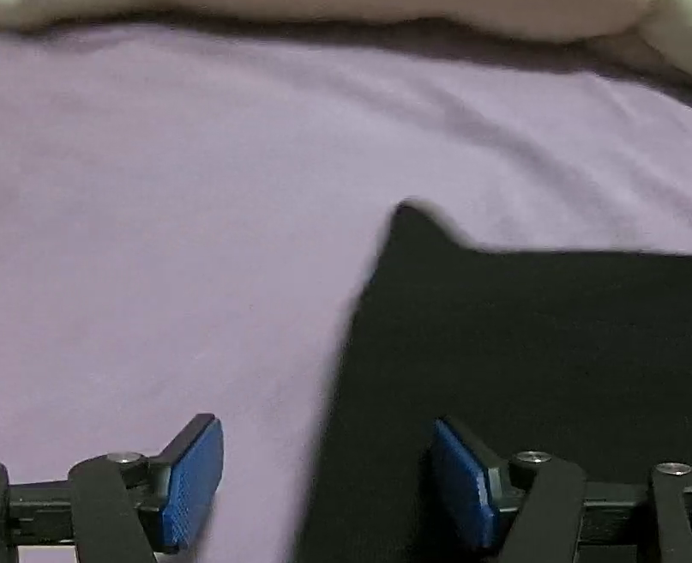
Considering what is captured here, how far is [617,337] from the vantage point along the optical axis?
0.654 feet

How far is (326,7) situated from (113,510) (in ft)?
1.24

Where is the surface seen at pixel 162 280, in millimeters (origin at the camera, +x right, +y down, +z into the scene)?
(-66, 0, 226)

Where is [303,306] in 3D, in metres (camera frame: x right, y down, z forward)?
(-0.014, 0.009, 0.221)

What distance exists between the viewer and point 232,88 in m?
0.34

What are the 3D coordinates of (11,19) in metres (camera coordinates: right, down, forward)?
(-0.254, -0.200, 0.413)

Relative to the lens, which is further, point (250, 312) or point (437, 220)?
point (437, 220)

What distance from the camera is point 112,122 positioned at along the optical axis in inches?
12.24

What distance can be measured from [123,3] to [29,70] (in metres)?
0.09

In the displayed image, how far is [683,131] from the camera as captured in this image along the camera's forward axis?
34.4 cm

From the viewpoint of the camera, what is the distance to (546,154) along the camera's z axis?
12.18 inches

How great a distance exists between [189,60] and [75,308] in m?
0.22

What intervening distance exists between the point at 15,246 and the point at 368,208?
0.15m

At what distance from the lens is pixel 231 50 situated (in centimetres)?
38.4

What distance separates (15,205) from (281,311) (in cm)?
13.5

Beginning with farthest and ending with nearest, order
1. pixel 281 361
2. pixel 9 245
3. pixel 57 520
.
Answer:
pixel 9 245
pixel 281 361
pixel 57 520

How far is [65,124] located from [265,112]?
0.11m

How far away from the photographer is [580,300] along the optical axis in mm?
214

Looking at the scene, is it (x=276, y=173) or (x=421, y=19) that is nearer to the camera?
(x=276, y=173)

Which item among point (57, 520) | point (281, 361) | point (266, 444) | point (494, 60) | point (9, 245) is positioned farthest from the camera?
point (494, 60)

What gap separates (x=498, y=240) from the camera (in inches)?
10.16

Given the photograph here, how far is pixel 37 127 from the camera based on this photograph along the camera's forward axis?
305mm
